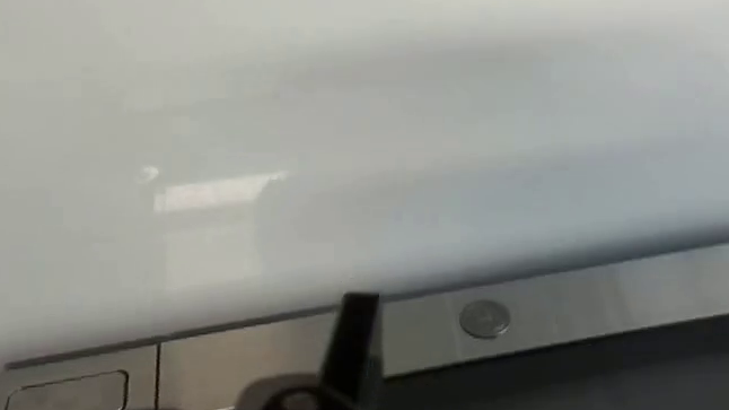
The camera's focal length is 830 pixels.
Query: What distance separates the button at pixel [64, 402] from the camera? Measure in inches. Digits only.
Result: 19.3
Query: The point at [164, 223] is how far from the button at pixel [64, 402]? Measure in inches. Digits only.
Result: 4.7
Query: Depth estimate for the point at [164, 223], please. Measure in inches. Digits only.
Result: 18.9
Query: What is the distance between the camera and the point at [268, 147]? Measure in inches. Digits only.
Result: 18.1
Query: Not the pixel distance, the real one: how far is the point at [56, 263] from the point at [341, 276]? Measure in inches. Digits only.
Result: 6.4
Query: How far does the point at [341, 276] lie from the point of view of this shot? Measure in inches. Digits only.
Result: 20.6
